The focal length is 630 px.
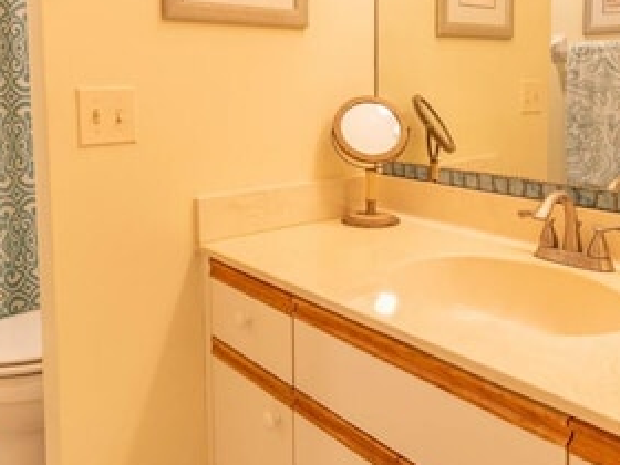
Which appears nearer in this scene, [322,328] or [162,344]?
[322,328]

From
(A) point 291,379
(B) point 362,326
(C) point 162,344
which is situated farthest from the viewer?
(C) point 162,344

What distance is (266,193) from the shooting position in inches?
59.6

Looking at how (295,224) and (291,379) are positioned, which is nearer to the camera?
(291,379)

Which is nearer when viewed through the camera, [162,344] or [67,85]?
[67,85]

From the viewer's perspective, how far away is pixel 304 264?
49.5 inches

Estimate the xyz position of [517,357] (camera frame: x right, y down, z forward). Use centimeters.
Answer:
(27, 15, 82)

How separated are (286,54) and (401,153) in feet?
1.33

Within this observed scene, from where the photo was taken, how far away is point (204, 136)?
1402 millimetres

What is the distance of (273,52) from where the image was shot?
1464 mm

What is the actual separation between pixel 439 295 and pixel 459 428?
440 millimetres

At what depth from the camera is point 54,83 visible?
46.8 inches

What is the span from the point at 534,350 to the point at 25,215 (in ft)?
5.92

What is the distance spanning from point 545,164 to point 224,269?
74cm

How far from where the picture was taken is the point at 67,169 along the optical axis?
4.06 feet

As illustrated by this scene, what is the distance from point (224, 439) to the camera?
1484 mm

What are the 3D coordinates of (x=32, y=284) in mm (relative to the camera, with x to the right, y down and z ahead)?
(-929, 159, 2195)

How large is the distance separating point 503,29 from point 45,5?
1003mm

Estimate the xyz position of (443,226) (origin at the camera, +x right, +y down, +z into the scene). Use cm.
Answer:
(33, -2, 155)

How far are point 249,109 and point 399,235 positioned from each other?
464 mm

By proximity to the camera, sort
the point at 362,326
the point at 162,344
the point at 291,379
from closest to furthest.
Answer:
the point at 362,326, the point at 291,379, the point at 162,344

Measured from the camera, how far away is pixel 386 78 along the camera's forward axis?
1.65 metres

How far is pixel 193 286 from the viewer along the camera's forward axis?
147 cm
